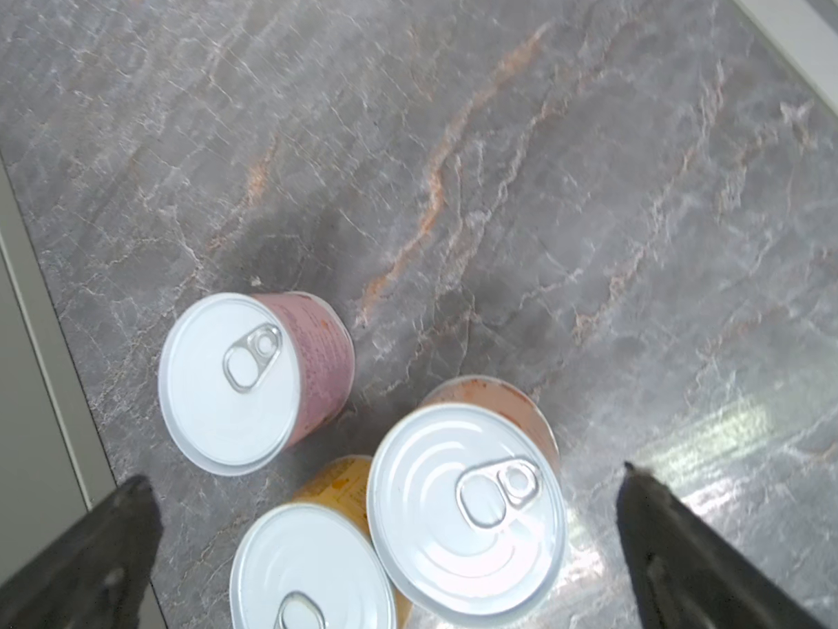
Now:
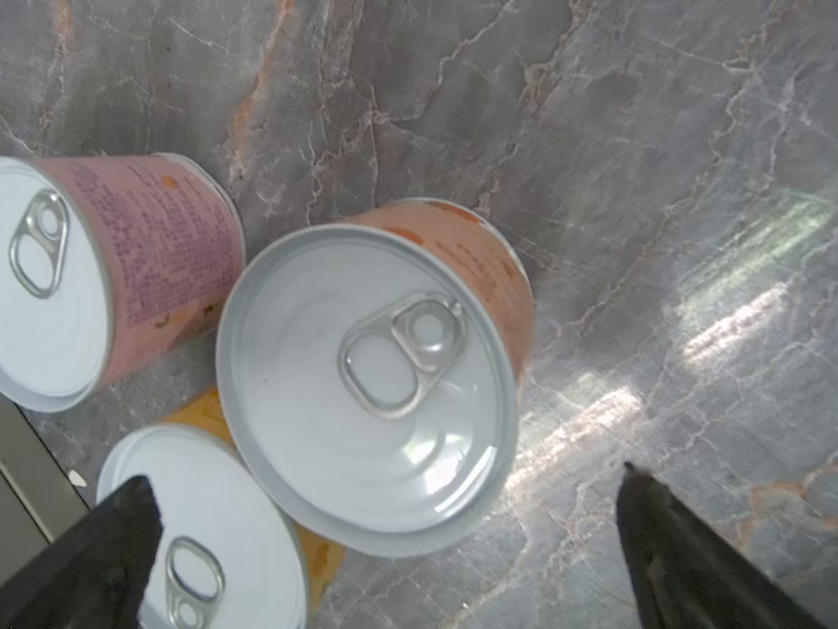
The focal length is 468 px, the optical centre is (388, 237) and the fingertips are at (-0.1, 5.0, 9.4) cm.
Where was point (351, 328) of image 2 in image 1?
[469, 468]
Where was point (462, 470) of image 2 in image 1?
[522, 578]
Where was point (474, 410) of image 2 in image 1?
[538, 537]
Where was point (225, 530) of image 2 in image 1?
[336, 592]
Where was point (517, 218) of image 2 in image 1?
[557, 410]
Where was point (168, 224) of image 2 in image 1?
[325, 357]
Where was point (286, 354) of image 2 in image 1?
[419, 474]
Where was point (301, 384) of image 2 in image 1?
[426, 497]
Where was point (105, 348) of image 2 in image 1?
[281, 439]
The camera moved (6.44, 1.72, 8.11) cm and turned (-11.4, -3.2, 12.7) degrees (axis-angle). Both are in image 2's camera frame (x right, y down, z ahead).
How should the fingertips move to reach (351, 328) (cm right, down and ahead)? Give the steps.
In image 1: (469, 468)
Lens distortion: small
Corrected for the turn = (469, 468) rotated by (11.4, 3.2, -12.7) degrees = (526, 340)
Parallax in x = 526 − 351 = 175 px
Pixels from centre = 526 − 388 = 138 px
Depth = (focal length × move right − pixels from centre × move ahead) ÷ parallax = (468 × 6.44 − 138 × 8.11) ÷ 175 = (3013.92 − 1119.18) ÷ 175 = 1894.74 ÷ 175 = 10.8 cm
Right of the camera = (x − centre x) × depth ÷ focal length = (351 − 388) × 10.8 ÷ 468 = -0.9 cm
Down from the camera = (y − centre y) × depth ÷ focal length = (328 − 237) × 10.8 ÷ 468 = 2.1 cm
Offset = (right, down, depth) − fingertips = (-0.9, 2.1, 10.8) − (-0.1, 5.0, 9.4) = (-0.8, -2.9, 1.4) cm
Between the fingers? no
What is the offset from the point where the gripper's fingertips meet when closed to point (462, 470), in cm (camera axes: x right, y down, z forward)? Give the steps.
In image 1: (522, 578)
Lens distortion: small
Corrected for the turn = (522, 578) rotated by (11.4, 3.2, -12.7) degrees = (591, 422)
Parallax in x = 591 − 462 = 129 px
Pixels from centre = 591 − 388 = 203 px
Depth = (focal length × move right − pixels from centre × move ahead) ÷ parallax = (468 × 6.44 − 203 × 8.11) ÷ 129 = (3013.92 − 1646.33) ÷ 129 = 1367.59 ÷ 129 = 10.6 cm
Right of the camera ≈ 1.7 cm
Down from the camera ≈ 4.9 cm
Offset = (right, down, depth) − fingertips = (1.7, 4.9, 10.6) − (-0.1, 5.0, 9.4) = (1.8, -0.1, 1.2) cm
Between the fingers? maybe
